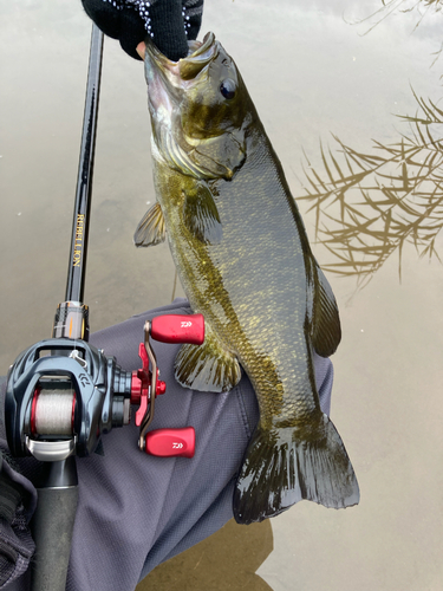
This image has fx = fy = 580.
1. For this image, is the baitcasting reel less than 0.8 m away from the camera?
yes
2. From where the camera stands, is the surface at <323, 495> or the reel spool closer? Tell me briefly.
The reel spool is nearer the lens.
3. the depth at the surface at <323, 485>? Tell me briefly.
I'd say 0.407 m.
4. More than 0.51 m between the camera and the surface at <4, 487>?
no
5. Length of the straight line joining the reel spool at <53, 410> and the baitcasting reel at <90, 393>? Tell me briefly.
Somewhere around 0.022 m.
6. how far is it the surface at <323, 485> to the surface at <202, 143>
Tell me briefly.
Around 0.269 m.
